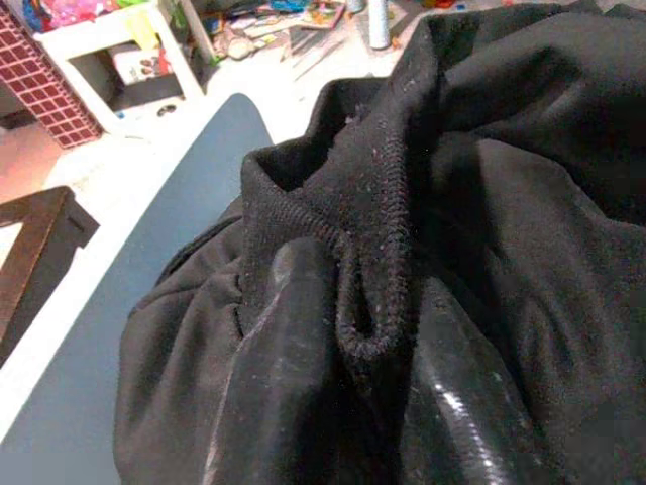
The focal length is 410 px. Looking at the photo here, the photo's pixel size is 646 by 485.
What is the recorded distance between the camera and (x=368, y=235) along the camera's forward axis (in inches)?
3.11

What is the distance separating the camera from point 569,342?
100 millimetres

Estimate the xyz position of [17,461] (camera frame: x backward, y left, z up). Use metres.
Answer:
(-0.194, 0.146, -0.103)

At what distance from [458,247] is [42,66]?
5.767 ft

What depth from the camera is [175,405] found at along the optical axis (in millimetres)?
141

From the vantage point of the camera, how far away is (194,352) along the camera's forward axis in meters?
0.15

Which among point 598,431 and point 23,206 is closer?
point 598,431

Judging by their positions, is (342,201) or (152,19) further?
(152,19)

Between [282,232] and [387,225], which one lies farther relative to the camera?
[282,232]

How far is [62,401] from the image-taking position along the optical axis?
21.3 cm

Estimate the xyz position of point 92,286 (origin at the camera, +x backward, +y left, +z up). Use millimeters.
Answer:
(-237, 136, -25)

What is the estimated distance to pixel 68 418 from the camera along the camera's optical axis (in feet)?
0.70

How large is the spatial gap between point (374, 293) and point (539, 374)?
0.06 meters

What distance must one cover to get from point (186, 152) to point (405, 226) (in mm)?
273

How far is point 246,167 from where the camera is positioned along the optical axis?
5.10 inches

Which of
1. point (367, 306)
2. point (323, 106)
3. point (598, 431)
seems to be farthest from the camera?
point (323, 106)

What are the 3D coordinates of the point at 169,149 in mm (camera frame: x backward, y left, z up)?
(-316, 121, 72)

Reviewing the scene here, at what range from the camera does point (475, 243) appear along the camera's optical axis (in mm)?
126

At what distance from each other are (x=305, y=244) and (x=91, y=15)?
1685 millimetres

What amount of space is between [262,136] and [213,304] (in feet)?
0.91

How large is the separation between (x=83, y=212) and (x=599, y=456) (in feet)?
2.72

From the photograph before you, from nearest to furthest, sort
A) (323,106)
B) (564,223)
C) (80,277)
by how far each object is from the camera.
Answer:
1. (564,223)
2. (323,106)
3. (80,277)

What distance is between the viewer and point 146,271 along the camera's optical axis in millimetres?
267
